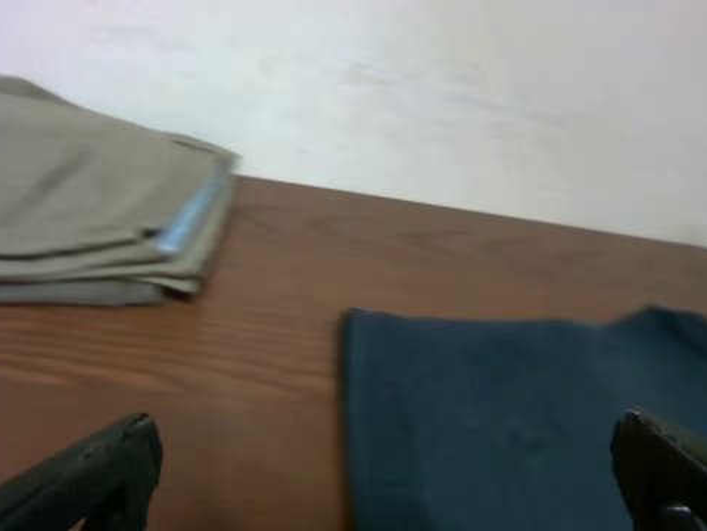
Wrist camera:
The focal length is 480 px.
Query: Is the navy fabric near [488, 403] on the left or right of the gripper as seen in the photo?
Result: The answer is right.
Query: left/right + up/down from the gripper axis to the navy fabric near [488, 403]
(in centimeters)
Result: It's 7.0cm to the right and 16.0cm down.
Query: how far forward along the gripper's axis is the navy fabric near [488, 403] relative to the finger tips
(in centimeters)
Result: 18.6cm more.
